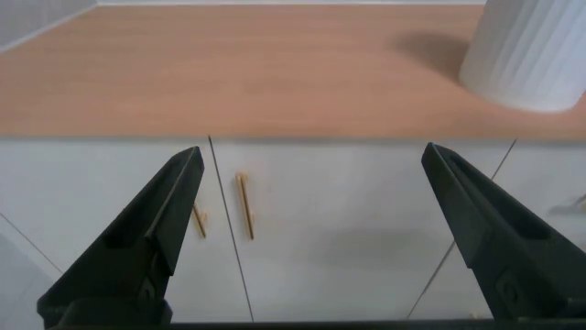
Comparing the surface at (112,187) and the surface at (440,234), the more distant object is the surface at (440,234).
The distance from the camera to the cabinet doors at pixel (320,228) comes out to 50.5 centimeters.
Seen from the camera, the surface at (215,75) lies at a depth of 44.4 centimeters.
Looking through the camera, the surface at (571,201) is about 45.4 centimeters away.
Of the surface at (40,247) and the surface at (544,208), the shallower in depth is the surface at (544,208).
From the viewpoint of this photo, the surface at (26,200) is 46.6 centimeters away.
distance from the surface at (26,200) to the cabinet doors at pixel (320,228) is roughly 47.7 centimeters
